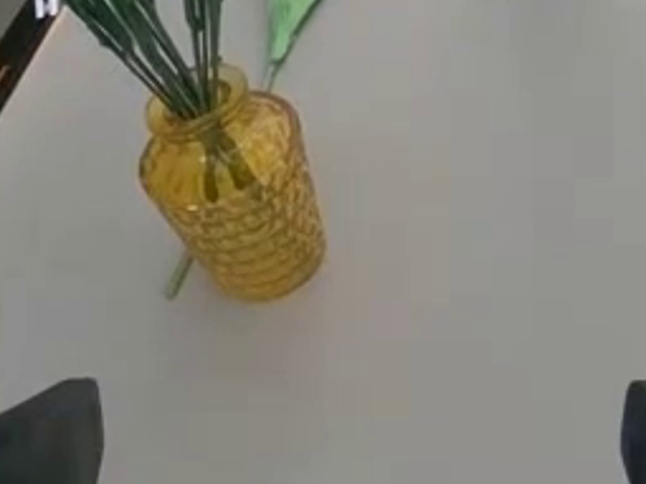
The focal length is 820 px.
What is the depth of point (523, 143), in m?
0.405
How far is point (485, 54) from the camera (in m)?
0.454
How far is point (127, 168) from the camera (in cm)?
48.4
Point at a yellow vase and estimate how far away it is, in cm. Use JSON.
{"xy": [224, 158], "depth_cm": 33.6}
